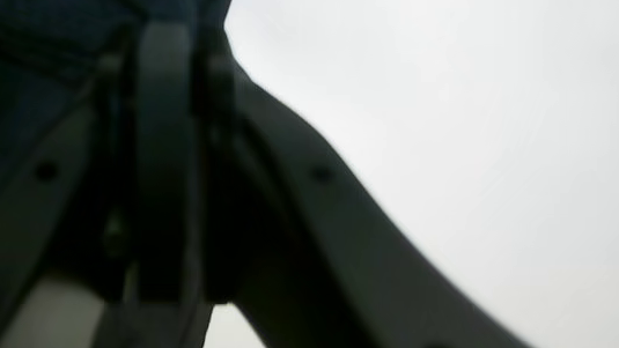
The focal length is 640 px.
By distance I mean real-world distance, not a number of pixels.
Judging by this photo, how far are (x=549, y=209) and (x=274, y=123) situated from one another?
178mm

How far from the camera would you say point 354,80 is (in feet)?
0.685

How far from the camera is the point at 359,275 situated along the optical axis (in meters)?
0.069

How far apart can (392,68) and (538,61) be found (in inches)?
1.98

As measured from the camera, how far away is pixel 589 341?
27.1cm

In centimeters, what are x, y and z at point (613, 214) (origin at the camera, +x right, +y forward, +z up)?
(10.6, 25.5, -1.4)

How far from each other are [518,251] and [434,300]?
191mm

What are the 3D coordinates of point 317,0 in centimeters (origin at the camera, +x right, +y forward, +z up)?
(0.2, 19.6, 5.3)

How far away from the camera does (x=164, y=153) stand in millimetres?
88

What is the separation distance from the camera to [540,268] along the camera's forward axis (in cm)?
25.4

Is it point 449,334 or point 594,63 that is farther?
point 594,63

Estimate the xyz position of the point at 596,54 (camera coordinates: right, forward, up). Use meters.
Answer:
(0.093, 0.233, 0.041)

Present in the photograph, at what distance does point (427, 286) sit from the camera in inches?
2.75

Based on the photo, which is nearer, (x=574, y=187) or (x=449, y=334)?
(x=449, y=334)

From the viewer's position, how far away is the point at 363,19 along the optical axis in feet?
0.665

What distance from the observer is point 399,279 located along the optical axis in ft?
0.230

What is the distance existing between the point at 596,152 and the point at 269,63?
0.123 m

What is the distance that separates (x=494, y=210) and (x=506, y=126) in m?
0.030

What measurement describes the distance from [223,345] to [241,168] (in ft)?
0.514

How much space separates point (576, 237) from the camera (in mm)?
254
